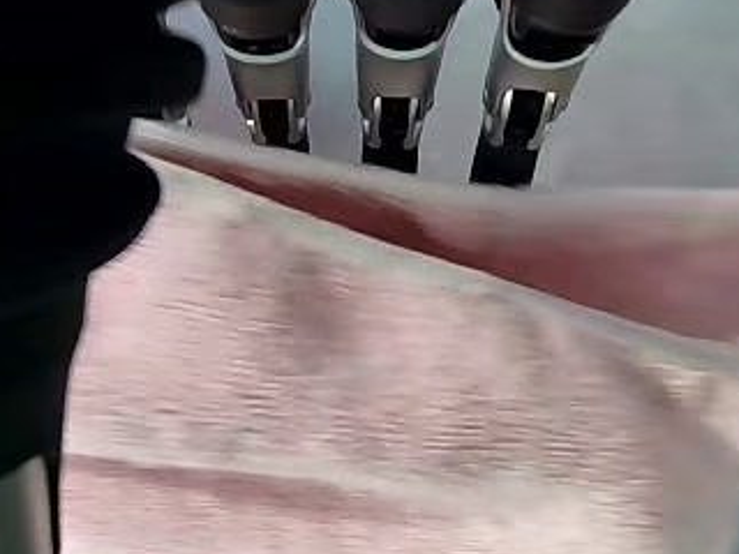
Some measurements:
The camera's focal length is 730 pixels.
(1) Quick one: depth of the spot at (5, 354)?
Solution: It's roughly 6.0 cm from the lens.
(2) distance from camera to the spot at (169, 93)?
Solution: About 6.8 cm from the camera.
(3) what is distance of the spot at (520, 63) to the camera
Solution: The depth is 12.6 cm.
